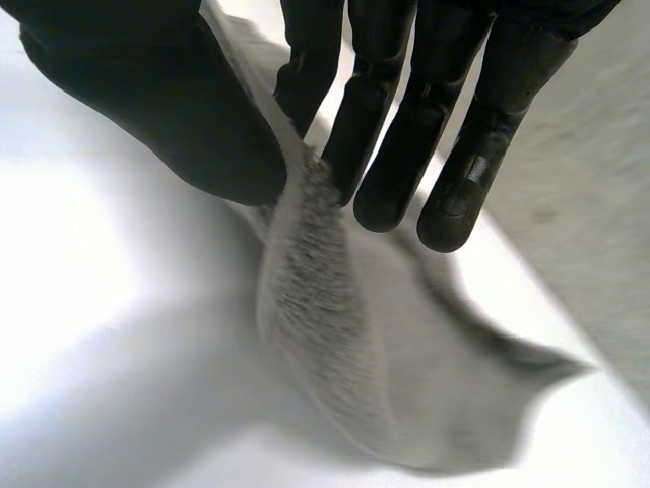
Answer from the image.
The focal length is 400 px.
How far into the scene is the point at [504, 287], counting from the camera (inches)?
21.6 in

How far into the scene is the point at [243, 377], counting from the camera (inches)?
9.4 in

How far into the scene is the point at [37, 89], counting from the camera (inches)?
10.9 in

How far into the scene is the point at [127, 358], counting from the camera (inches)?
8.3 in

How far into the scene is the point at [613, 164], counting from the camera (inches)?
22.1 in

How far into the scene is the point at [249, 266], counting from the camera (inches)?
11.2 in

